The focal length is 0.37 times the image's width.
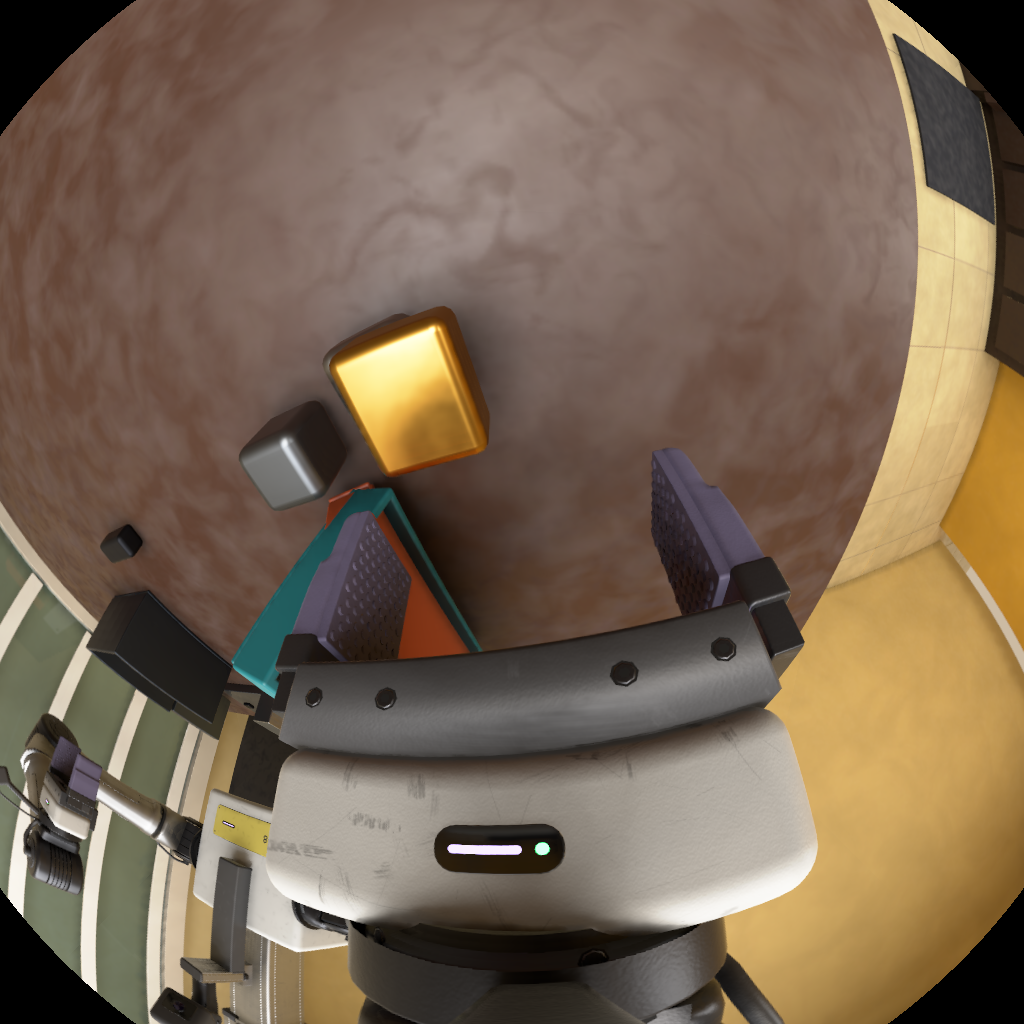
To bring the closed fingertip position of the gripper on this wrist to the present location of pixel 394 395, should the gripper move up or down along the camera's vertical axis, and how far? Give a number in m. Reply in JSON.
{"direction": "up", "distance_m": 0.047}

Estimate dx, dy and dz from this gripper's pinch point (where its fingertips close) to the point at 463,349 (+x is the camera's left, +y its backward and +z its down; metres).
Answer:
(0.021, -0.011, -0.068)

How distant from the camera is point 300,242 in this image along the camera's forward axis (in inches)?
5.46

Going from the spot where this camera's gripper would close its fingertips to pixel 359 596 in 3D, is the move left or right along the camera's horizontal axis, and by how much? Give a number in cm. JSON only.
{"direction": "left", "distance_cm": 4.7}

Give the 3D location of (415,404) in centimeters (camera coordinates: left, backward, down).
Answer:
(3.6, -13.7, -4.0)

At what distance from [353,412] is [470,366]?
51 mm

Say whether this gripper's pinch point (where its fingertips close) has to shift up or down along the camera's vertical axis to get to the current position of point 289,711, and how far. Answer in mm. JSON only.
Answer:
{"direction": "down", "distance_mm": 38}

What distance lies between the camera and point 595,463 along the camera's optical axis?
0.760ft

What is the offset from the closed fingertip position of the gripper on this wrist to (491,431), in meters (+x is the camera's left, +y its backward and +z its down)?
(0.013, -0.085, -0.050)

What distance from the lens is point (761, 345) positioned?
0.583 feet

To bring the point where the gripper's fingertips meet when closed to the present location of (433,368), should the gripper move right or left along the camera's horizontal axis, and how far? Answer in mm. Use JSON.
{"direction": "left", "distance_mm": 30}

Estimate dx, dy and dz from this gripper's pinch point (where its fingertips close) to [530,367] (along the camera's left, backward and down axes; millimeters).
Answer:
(-8, -61, -80)

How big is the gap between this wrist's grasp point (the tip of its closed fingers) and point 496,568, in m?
0.165

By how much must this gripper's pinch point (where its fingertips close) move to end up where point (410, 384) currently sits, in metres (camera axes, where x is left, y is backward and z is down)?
(0.039, -0.001, -0.050)

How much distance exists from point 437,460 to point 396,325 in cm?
5.7

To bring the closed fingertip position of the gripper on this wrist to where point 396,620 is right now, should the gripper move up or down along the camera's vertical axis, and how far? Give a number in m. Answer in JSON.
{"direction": "down", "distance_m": 0.034}

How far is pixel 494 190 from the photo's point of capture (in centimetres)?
13.2

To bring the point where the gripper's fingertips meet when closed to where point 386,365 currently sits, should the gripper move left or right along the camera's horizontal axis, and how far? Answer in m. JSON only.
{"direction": "left", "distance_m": 0.047}

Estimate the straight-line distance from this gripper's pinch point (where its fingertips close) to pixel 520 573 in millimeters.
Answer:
170

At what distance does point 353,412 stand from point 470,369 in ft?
0.164
